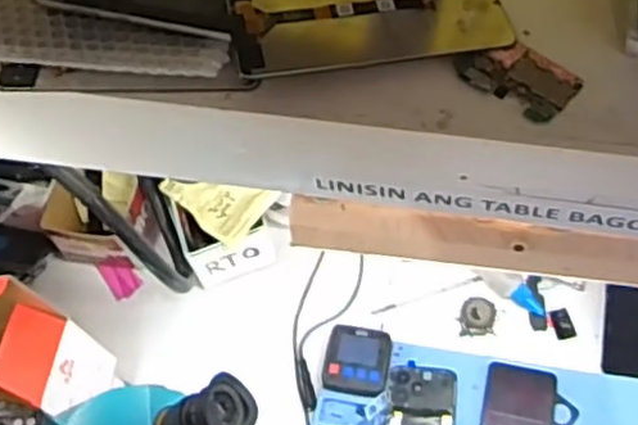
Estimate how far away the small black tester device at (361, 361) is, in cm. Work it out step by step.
Endpoints: (363, 327), (351, 394)
Actual size ~ 7.7 cm
Size in pixels = sqrt((363 - 351)**2 + (394 - 327)**2) = 68 px
Focal length ~ 790 px
Depth = focal length * actual size / size in pixels = 790 * 7.7 / 68 = 89.5 cm
